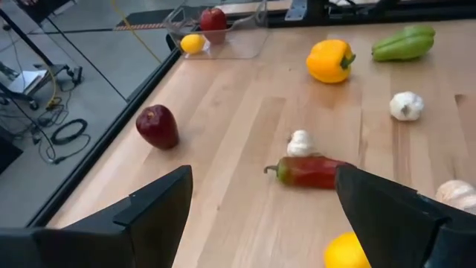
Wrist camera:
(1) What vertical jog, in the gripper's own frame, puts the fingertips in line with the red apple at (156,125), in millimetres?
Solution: 71 millimetres down
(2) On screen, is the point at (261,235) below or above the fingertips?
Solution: below
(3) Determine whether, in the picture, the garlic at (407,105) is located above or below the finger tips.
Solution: above
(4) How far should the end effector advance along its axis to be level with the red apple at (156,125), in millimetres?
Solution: 307 millimetres
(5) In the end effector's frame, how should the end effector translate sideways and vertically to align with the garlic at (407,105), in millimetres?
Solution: 249 millimetres to the right and 25 millimetres down
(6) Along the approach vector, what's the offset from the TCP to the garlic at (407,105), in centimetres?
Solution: 26.9 centimetres
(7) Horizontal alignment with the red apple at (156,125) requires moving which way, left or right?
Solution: left
